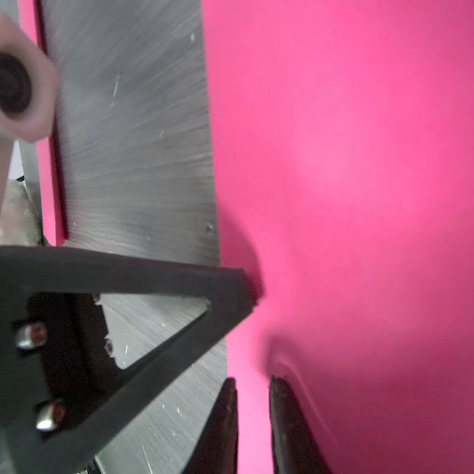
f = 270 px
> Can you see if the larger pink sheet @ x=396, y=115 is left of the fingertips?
No
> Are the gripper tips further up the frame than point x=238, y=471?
Yes
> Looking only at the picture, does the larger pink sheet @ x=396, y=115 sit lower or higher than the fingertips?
Higher
